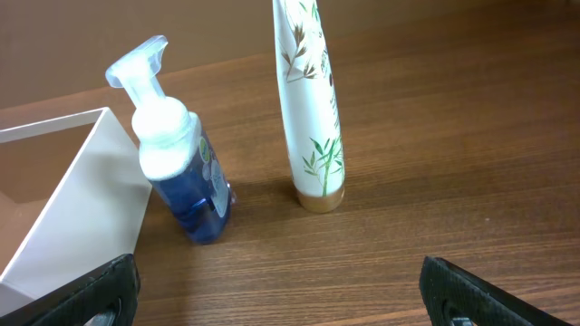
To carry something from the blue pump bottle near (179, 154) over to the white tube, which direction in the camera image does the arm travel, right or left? right
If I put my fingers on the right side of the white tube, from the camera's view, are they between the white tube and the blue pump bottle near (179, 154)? no
